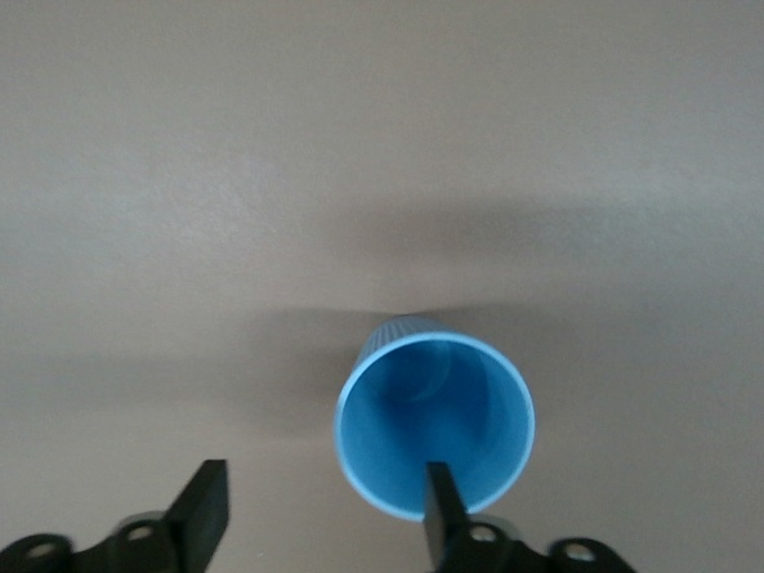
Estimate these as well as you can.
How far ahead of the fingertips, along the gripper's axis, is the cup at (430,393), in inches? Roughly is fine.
approx. 6 inches
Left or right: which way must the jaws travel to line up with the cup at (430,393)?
right
